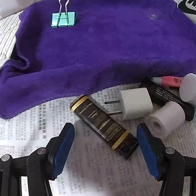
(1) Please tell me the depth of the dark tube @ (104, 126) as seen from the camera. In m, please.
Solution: 0.121 m
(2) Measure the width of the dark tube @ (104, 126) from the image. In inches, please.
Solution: 0.8 in
